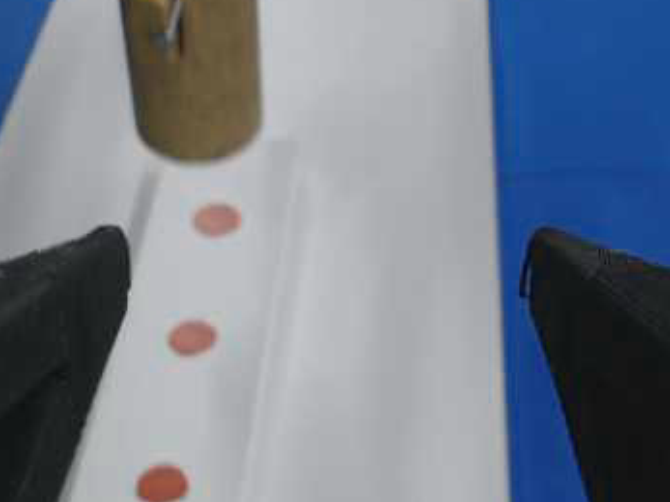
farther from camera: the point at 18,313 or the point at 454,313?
The point at 454,313.
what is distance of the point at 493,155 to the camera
53.5 cm.
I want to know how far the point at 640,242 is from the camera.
49.5 cm.
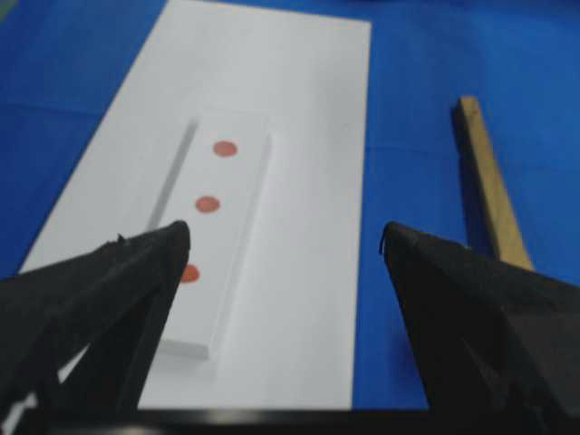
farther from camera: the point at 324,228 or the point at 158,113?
The point at 158,113.
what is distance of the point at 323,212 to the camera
44.6 cm.
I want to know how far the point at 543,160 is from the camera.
50.3 cm.
